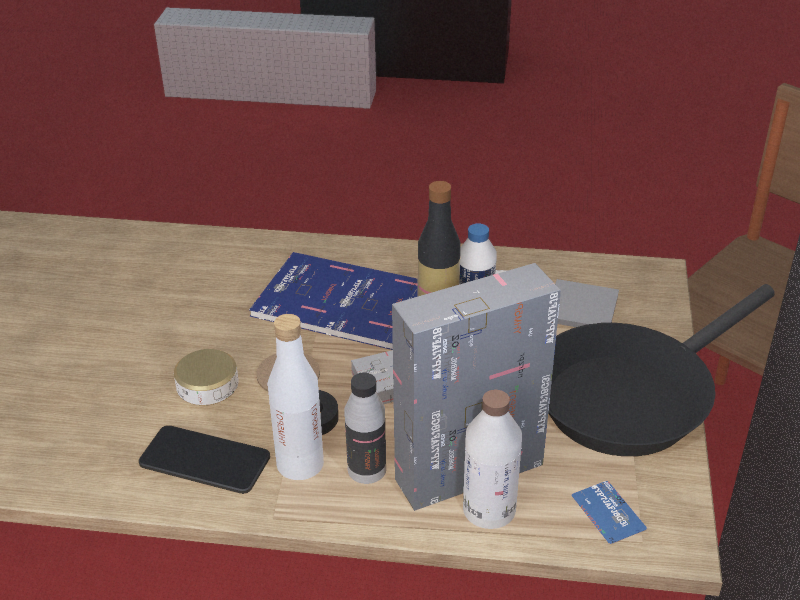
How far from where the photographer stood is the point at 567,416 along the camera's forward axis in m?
1.459

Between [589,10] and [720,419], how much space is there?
2.521 m

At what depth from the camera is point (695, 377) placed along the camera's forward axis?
58.33 inches

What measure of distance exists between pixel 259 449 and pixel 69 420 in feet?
0.882

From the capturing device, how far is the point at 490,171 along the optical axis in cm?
372.4

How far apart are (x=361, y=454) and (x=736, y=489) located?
3.185 feet

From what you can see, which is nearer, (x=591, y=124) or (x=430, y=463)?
(x=430, y=463)

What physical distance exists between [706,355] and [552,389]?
62.77 inches

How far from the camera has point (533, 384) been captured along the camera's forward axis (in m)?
1.296

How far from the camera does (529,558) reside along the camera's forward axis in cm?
128.2

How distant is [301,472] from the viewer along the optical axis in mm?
1371

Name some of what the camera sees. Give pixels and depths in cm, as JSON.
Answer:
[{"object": "phone", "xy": [205, 459], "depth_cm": 140.0}, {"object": "tile", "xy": [585, 303], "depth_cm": 163.9}]

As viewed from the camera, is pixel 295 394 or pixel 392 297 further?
pixel 392 297

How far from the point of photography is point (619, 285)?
66.66 inches

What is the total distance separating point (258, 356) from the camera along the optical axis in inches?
61.79

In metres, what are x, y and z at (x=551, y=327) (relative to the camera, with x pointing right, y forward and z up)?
(0.172, 1.251, -0.031)

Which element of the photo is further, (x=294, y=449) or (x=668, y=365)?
(x=668, y=365)

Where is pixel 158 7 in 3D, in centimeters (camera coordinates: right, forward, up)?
(-105.9, 482.7, 128.2)
